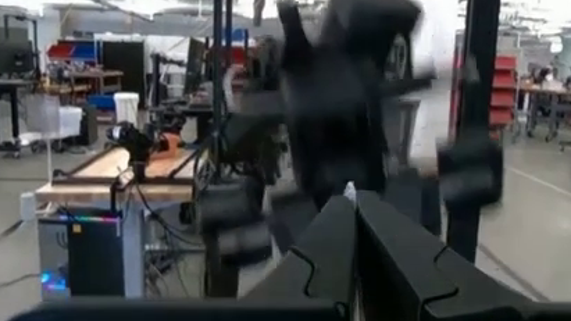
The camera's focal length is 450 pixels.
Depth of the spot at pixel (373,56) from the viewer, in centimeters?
29.3 cm
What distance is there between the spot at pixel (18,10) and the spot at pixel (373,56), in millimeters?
5687 mm
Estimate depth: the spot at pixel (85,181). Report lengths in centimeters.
213.7 cm
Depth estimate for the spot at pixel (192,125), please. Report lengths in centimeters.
310.7 cm
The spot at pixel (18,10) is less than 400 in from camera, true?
Yes
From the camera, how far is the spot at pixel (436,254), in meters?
0.071 m
